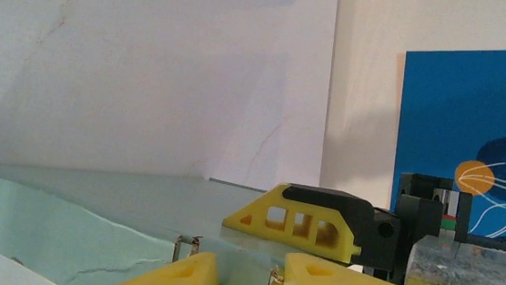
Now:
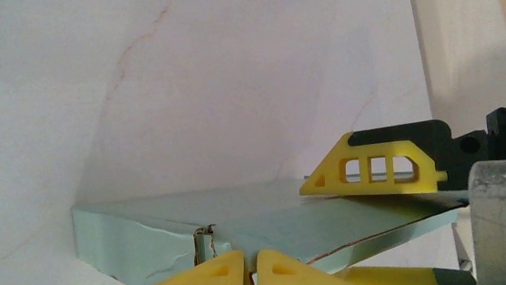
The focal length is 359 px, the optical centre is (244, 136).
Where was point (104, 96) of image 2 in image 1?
[35, 38]
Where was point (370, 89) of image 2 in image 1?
[284, 115]
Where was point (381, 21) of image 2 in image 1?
[308, 57]
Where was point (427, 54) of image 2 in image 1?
[331, 98]
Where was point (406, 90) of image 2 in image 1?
[309, 124]
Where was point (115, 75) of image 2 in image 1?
[54, 18]
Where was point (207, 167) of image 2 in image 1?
[124, 148]
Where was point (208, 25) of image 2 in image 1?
[166, 2]
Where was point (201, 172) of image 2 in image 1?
[117, 152]
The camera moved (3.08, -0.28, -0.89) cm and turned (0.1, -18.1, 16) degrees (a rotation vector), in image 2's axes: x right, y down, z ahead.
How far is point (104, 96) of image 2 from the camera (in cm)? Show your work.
Same point in image 1: (35, 38)
Lens distortion: small
With the camera's turn undone = (35, 38) rotated by (-0.1, 18.1, -16) degrees = (150, 90)
Parallax in x = 150 − 104 = 46 px
Pixels from centre = 150 − 244 = -94 px
Depth = (focal length × move right − pixels from centre × move ahead) / parallax = (359 × 3.08 − (-94) × (-0.89)) / 46 = (1105.72 − 83.66) / 46 = 1022.06 / 46 = 22.2 cm
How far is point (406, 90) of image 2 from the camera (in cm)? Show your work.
Same point in image 1: (309, 124)
Lens distortion: small
With the camera's turn undone = (309, 124) rotated by (-0.1, 18.1, -16) degrees = (429, 87)
Parallax in x = 429 − 406 = 23 px
Pixels from centre = 429 − 244 = 185 px
Depth = (focal length × move right − pixels from centre × move ahead) / parallax = (359 × 3.08 − 185 × (-0.89)) / 23 = (1105.72 − (-164.65)) / 23 = 1270.37 / 23 = 55.2 cm
